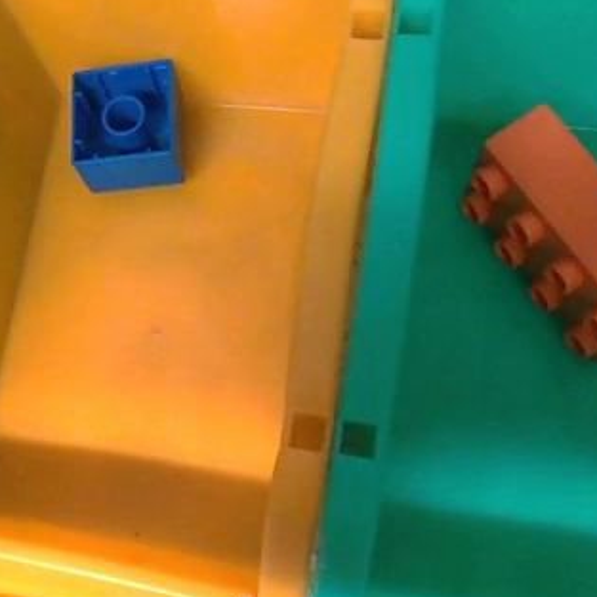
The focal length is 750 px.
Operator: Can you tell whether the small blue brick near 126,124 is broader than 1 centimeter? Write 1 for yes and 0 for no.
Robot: 1
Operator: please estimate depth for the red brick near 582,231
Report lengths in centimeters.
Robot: 18.4 centimeters.
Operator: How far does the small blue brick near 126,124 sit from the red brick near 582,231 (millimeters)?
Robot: 134 millimeters.
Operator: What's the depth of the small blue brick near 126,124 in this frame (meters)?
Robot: 0.229 meters.
